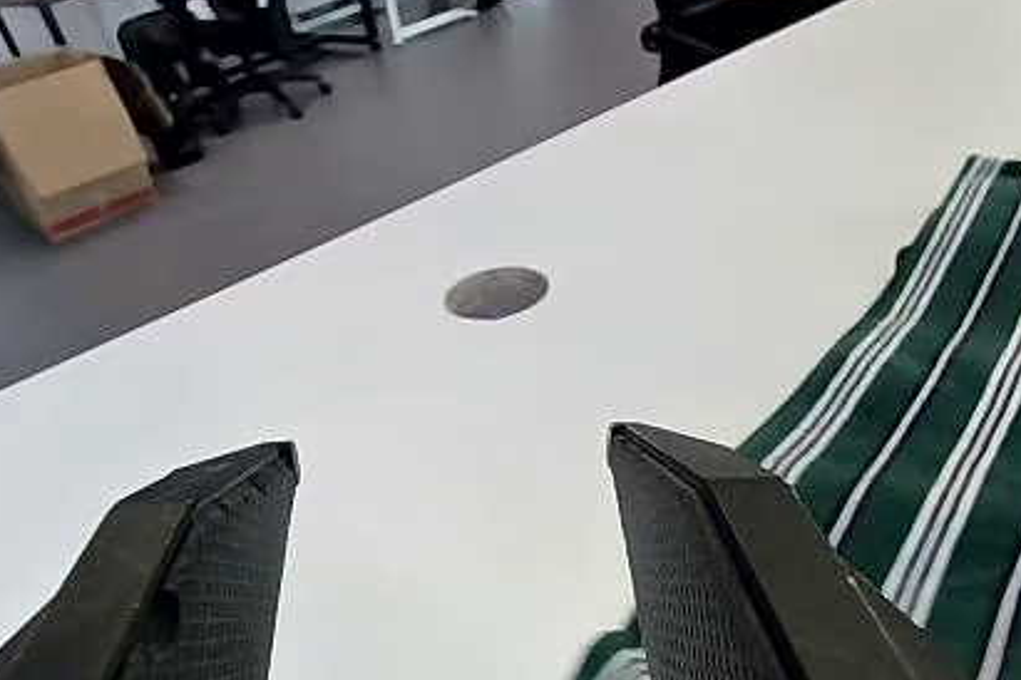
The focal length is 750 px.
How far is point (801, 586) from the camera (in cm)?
6.1
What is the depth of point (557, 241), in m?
0.444
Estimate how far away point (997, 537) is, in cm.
22.5
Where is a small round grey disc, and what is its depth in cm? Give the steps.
Pixel: (498, 296)
Edges: (445, 294), (545, 294)
Size in the image = 545 - 445 = 100 px
Physical size ~ 5.6 cm
Depth = focal length * physical size / size in the image = 750 * 5.6 / 100 = 42.0 cm
